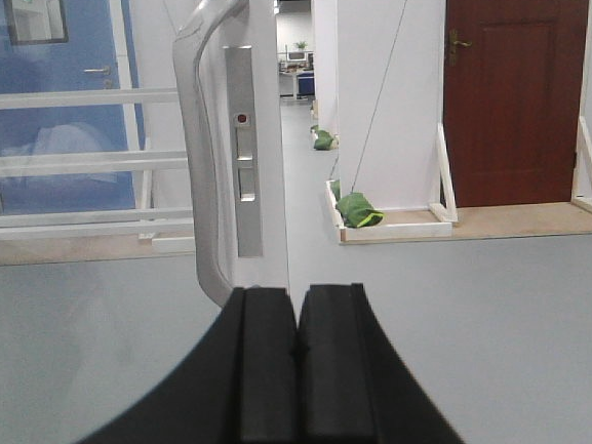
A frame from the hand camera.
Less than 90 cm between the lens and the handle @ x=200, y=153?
Yes.
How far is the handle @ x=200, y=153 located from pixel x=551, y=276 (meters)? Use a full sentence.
The distance from the handle @ x=200, y=153 to pixel x=551, y=276 is 2.193 m.
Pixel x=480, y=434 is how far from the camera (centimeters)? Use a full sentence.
From the lens, pixel x=480, y=434 is about 140.0 cm away.
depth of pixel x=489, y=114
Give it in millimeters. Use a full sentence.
Measured from the camera, pixel x=489, y=114 is 2992 mm away.
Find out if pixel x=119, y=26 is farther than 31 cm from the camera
Yes.
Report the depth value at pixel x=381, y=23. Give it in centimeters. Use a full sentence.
The estimated depth of pixel x=381, y=23 from the camera is 283.4 cm.
